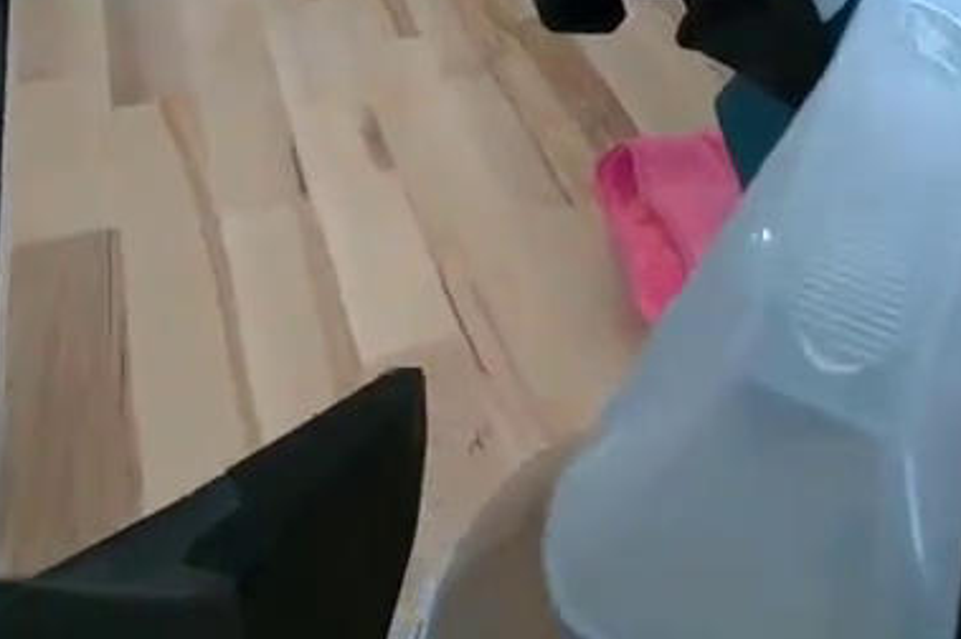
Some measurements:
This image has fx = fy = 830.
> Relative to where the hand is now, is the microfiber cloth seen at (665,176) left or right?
right
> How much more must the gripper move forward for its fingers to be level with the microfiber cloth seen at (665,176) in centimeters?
28.3 centimeters
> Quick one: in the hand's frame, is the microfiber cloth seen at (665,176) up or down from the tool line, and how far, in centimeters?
down by 4.2 centimeters
